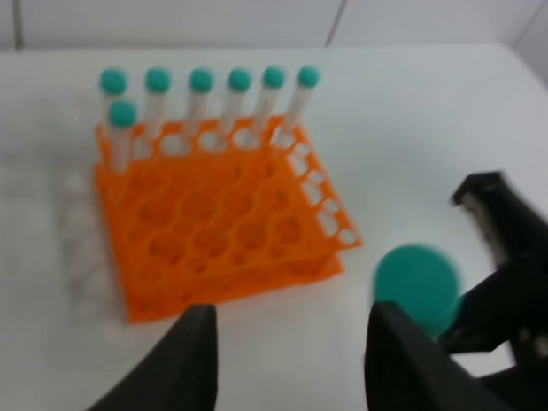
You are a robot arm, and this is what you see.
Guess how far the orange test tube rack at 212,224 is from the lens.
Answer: Estimated at 43.8 centimetres.
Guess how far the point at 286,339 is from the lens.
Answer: Estimated at 44.8 centimetres.
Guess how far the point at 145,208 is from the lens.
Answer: Estimated at 42.6 centimetres.
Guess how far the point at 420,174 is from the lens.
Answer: Estimated at 60.2 centimetres.
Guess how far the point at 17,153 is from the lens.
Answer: Estimated at 46.1 centimetres.
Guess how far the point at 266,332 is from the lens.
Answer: Estimated at 44.7 centimetres.
